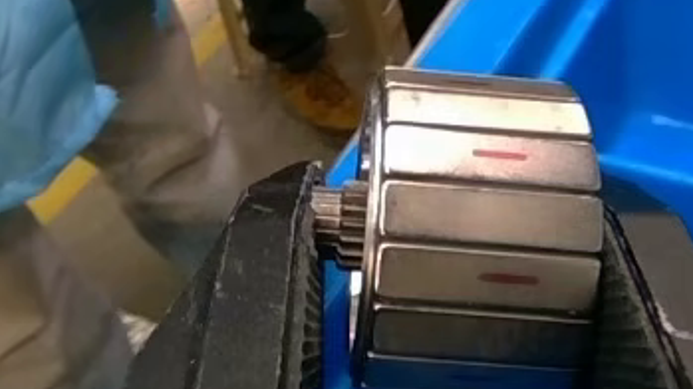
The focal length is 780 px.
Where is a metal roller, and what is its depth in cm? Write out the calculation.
Location: (465, 229)
Edges: (316, 224), (599, 246)
Apparent span = sqrt((599 - 316)^2 + (246 - 224)^2) = 284 px
Actual span ≈ 3.0 cm
Depth = focal length * actual span / apparent span = 780 * 3.0 / 284 = 8.2 cm
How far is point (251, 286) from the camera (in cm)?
7.2
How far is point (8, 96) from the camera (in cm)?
48.8
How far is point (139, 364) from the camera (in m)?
0.07
